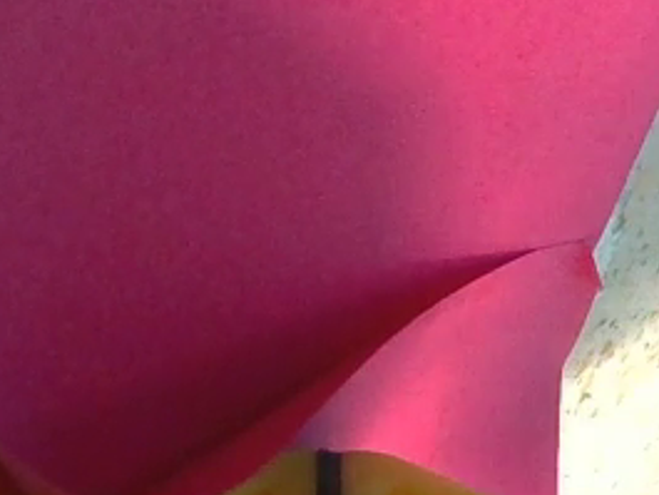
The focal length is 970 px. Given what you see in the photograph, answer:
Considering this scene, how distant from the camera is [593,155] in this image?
0.110 m

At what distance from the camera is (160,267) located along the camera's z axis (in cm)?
6.6

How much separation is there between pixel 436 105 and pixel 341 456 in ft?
0.106

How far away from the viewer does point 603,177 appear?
0.116m

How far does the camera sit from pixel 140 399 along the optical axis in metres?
0.071

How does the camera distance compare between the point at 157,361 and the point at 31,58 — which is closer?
the point at 31,58

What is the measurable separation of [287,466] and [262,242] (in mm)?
24

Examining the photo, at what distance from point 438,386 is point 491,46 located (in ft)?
0.131

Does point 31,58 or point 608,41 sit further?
point 608,41

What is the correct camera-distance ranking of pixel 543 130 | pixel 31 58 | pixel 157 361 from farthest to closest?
pixel 543 130
pixel 157 361
pixel 31 58

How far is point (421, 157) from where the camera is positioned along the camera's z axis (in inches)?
3.29

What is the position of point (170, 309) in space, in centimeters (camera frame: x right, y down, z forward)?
(-1.1, 0.4, 6.9)

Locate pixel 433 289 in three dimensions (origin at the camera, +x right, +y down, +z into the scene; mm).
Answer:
(10, 4, 97)

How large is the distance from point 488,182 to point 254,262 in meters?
0.031

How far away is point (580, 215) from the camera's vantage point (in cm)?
11.6

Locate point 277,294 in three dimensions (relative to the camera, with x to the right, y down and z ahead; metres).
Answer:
(-0.004, 0.004, 0.078)

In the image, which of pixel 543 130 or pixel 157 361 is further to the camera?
pixel 543 130

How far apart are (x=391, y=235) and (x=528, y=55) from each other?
0.070 ft

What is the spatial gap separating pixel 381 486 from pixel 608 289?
68 millimetres

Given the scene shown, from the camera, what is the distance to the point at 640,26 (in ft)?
0.341

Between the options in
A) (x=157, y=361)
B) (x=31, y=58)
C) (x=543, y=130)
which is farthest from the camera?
(x=543, y=130)

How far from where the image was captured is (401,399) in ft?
0.331

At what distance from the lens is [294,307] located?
0.080 meters
